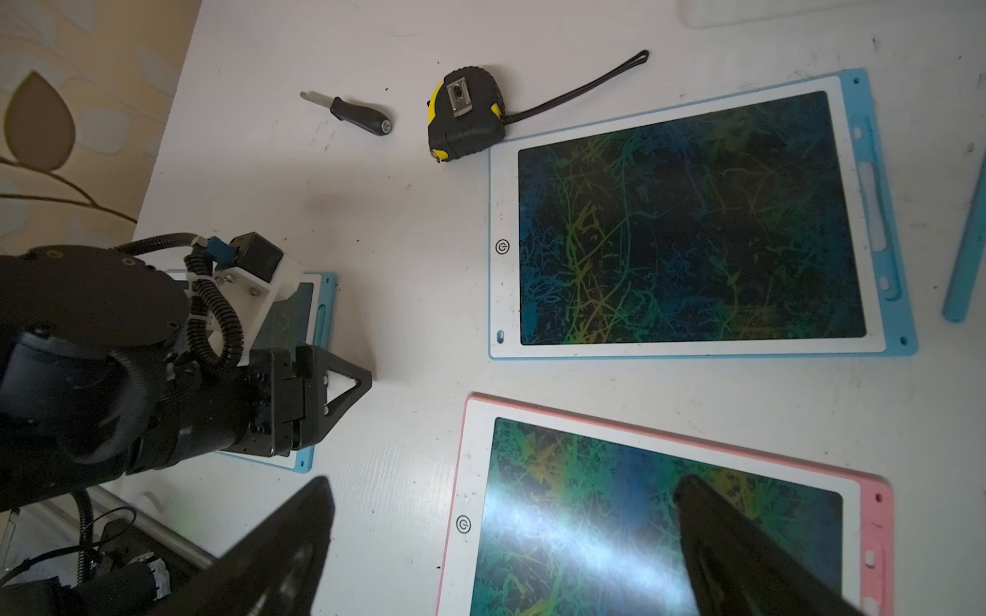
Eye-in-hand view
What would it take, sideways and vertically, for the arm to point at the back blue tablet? 144mm right and 24mm up should do it.
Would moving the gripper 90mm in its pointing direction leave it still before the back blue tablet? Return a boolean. true
